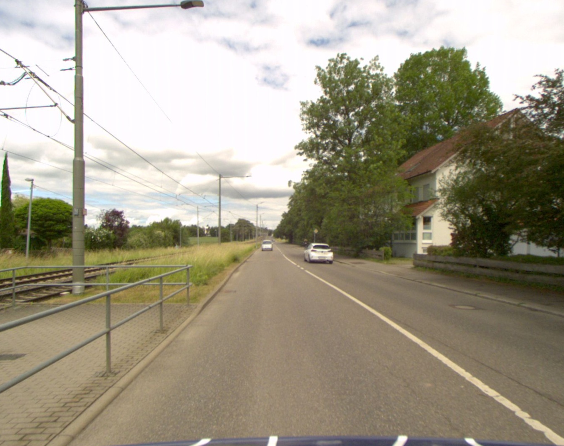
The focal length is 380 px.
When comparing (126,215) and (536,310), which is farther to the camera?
(126,215)

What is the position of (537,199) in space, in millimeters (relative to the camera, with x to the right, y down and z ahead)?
(6888, -597, 10475)

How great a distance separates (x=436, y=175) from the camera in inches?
1269

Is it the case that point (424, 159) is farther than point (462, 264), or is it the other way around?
point (424, 159)

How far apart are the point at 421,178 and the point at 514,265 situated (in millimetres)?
22897

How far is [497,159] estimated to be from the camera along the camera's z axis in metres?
11.7

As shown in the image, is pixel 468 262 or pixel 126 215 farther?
pixel 126 215

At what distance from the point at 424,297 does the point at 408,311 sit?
103 inches

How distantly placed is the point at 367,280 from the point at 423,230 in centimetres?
1740

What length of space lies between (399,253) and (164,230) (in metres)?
55.1

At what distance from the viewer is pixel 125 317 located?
8223mm

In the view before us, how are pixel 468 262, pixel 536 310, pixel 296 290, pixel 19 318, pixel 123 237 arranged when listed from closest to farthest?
pixel 19 318 → pixel 536 310 → pixel 296 290 → pixel 468 262 → pixel 123 237

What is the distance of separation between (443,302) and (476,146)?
505 cm

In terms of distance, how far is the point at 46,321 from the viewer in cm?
778

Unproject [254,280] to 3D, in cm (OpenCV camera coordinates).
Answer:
(-117, 254, 1658)

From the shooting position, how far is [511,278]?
13.0m

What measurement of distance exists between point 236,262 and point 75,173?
54.1 ft

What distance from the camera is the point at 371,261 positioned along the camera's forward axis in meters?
28.4

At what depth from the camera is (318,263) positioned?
91.0 feet

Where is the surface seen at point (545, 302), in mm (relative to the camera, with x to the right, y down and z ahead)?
(6942, 2104, 10079)

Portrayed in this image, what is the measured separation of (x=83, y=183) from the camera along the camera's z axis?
11409 mm

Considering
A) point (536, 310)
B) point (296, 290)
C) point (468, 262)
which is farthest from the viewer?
point (468, 262)

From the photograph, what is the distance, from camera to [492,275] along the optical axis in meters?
14.1
